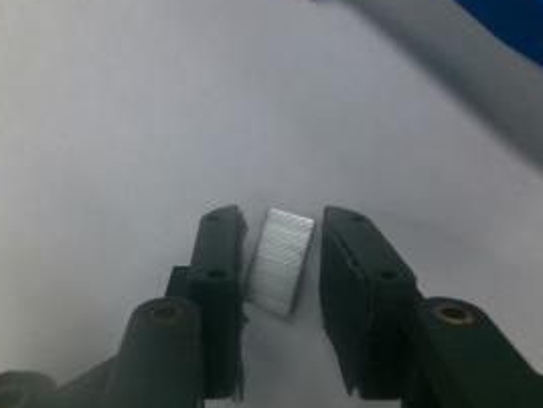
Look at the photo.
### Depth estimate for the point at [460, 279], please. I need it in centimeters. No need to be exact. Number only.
11

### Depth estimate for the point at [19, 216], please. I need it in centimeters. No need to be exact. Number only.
12

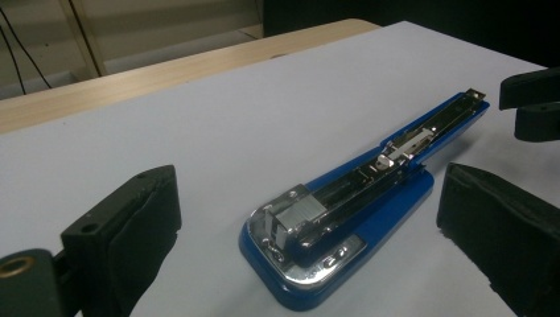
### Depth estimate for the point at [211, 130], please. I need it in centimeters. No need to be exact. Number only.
23

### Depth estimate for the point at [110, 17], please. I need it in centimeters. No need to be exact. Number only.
114

